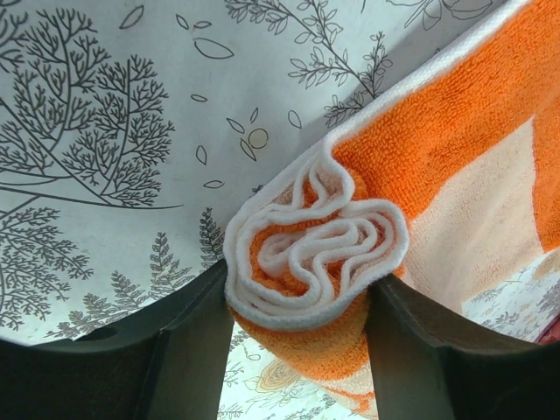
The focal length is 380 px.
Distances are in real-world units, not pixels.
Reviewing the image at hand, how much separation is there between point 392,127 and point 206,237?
3.08 inches

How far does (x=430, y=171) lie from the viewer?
14.5 cm

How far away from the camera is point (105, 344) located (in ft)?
0.209

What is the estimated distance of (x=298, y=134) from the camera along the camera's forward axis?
13.2cm

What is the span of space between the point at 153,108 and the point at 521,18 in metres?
0.132

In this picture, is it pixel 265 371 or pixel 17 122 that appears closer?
pixel 17 122

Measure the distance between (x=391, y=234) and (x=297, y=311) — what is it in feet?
0.133

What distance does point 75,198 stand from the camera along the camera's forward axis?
0.365 ft

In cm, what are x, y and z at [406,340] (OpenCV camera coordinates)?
(2.7, 2.8, 7.9)

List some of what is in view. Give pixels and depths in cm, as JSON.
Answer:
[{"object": "roll", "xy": [318, 254], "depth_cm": 12.3}]

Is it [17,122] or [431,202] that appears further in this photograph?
[431,202]

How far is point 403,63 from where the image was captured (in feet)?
0.439

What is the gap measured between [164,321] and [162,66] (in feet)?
0.212

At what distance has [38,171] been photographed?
10.3cm

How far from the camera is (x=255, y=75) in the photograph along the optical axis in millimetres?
113

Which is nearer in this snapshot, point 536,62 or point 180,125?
point 180,125

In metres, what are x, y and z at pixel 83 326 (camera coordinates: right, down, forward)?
(-0.071, 0.042, 0.140)

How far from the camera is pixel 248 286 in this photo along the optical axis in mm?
121
